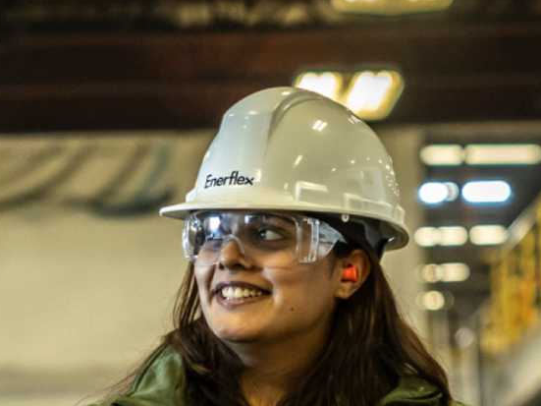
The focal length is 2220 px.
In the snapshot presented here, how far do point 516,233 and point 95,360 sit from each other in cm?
1652

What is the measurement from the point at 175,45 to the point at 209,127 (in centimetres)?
70

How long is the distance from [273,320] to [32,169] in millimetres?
15445

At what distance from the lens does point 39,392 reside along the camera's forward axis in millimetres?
19032

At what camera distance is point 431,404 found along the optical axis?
3725 mm

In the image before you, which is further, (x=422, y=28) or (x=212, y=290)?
(x=422, y=28)

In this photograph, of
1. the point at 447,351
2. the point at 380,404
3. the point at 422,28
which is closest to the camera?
the point at 380,404

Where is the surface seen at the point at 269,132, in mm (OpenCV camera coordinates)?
(-3, -121, 3812)

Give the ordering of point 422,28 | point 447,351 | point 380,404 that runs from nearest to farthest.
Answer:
1. point 380,404
2. point 422,28
3. point 447,351

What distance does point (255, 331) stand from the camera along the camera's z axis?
3683 millimetres

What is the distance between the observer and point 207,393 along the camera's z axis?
373 cm

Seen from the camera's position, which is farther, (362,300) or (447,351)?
(447,351)

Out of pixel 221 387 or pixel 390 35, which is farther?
pixel 390 35

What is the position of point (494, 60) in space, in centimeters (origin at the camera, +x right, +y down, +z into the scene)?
(168, -108, 1689)

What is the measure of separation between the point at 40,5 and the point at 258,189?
13192 mm

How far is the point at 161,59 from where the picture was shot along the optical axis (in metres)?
16.8

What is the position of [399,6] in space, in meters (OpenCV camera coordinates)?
(0.80, -1.22, 13.88)

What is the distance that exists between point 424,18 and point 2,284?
16.7 ft

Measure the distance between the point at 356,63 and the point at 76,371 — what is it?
4.48 meters

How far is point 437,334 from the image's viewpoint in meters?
28.8

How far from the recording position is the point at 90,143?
59.3 feet

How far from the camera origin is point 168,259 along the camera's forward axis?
62.5 ft

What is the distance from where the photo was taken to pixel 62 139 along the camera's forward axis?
680 inches
